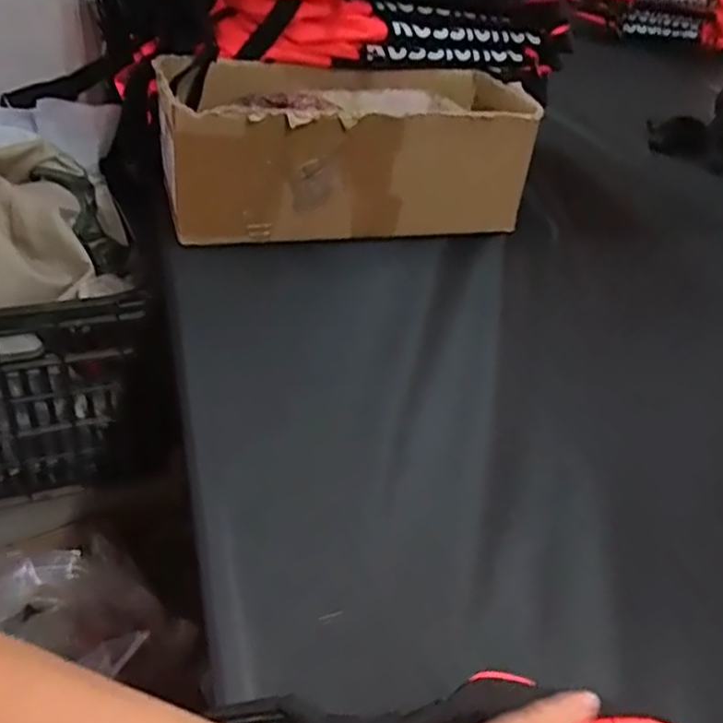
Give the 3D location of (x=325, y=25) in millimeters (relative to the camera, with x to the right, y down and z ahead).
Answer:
(-41, -385, 815)

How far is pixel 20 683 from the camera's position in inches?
10.99

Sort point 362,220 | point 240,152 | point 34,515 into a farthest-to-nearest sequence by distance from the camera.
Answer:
point 34,515
point 362,220
point 240,152

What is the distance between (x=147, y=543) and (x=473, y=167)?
623 mm

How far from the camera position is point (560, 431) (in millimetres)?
622

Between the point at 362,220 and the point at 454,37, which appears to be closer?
the point at 362,220

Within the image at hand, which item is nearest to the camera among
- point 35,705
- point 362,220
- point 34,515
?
point 35,705

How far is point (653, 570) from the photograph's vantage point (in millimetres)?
524

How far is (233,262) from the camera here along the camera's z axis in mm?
759

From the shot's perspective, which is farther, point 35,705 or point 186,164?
point 186,164

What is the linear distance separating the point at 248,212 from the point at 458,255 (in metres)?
0.24

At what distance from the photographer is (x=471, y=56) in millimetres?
929

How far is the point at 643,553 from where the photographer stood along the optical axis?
0.53 metres

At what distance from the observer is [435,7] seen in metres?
0.87

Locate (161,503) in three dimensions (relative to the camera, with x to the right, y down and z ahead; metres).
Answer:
(-0.253, 0.181, 0.903)

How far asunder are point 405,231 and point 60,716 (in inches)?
24.95

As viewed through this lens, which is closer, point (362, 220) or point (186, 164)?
point (186, 164)

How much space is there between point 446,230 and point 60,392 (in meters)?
0.48

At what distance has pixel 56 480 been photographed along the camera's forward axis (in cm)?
86.1

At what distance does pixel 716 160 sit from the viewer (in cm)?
115.1

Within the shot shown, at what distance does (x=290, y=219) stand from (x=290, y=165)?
6.1cm

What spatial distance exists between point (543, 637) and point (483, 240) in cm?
51.9

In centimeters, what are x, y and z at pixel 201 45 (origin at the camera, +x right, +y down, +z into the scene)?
(-17.0, -33.6, 75.9)
